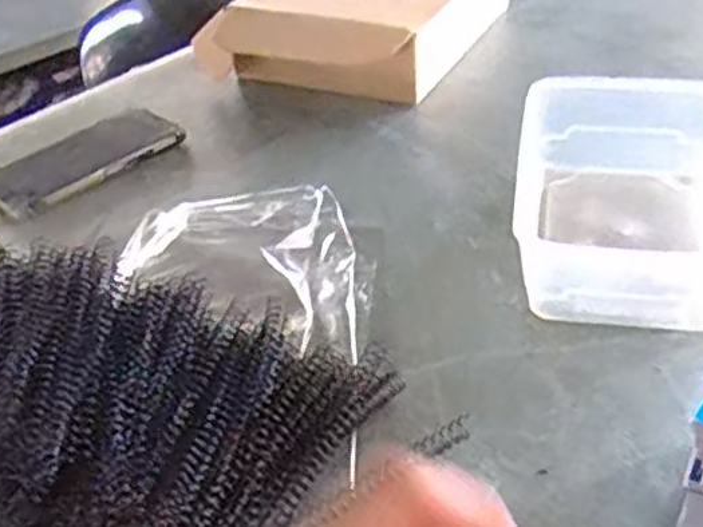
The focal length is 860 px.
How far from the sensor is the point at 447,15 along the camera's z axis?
874 mm

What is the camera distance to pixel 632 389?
511 millimetres

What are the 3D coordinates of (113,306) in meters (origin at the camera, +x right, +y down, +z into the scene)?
(-0.134, 0.024, 0.488)

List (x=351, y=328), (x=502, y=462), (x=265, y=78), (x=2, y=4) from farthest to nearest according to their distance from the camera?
(x=2, y=4) > (x=265, y=78) > (x=351, y=328) > (x=502, y=462)

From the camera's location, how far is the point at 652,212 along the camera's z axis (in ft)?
2.121

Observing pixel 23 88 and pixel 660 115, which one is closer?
pixel 660 115

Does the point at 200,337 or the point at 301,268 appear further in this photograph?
the point at 301,268

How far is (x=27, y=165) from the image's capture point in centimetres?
77.8

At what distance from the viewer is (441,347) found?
546 millimetres

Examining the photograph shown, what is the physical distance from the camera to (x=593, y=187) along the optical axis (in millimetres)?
677

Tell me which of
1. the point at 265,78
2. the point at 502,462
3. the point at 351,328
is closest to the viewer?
the point at 502,462

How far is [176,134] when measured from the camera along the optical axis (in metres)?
0.801

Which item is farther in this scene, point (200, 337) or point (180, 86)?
point (180, 86)

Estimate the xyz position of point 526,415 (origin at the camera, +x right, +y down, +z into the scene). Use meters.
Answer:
(0.102, 0.089, 0.498)

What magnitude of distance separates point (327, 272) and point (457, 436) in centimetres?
17.4

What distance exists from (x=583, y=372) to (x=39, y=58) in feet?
3.792

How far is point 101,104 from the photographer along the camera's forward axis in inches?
33.60

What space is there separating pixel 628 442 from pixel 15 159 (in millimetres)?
589

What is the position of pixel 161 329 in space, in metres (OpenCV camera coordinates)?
(-0.107, 0.038, 0.491)

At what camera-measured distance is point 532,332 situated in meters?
0.556

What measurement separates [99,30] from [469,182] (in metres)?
0.899

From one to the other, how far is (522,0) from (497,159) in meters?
0.376

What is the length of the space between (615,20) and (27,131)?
0.664m
